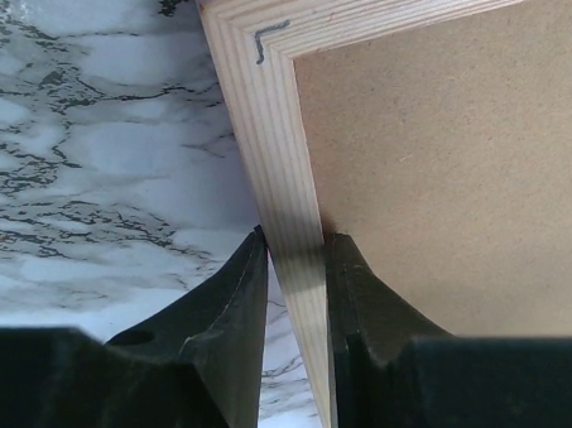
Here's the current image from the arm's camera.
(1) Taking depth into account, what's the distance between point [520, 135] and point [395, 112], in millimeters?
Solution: 45 millimeters
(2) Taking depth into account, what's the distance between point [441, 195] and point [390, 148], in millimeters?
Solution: 30 millimeters
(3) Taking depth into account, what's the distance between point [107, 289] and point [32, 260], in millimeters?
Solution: 25 millimeters
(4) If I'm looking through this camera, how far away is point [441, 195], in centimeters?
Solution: 15 centimeters
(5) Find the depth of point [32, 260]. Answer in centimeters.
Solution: 14 centimeters
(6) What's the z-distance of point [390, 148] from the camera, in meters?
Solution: 0.13 meters
